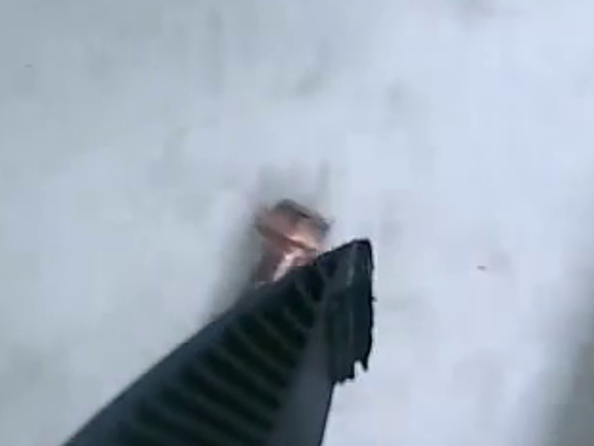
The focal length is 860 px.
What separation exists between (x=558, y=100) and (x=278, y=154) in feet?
0.241

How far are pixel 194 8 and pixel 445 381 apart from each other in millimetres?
114

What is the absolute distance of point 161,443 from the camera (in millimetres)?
95

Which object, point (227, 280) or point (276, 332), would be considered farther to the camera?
point (227, 280)

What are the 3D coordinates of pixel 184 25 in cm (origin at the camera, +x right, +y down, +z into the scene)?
(-2.8, -4.9, 21.9)

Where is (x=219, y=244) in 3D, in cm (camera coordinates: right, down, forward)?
(-1.9, 0.5, 22.2)

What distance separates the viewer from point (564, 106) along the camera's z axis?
21.5 centimetres

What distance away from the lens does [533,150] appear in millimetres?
216

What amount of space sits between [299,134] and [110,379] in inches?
2.96

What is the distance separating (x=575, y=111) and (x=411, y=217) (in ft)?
0.167

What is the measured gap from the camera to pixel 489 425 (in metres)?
0.223

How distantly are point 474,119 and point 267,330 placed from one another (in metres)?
0.120

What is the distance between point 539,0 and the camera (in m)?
0.213

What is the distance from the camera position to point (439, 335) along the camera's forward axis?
221 millimetres

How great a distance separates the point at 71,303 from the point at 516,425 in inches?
4.52

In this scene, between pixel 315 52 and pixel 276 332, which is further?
pixel 315 52

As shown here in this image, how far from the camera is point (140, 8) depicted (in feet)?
0.720

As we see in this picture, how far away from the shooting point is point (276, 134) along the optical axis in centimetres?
21.9

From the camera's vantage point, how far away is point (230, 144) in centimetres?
22.0

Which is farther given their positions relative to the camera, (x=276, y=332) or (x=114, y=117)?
(x=114, y=117)

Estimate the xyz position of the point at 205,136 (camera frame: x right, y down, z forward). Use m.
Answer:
(-0.023, -0.022, 0.220)
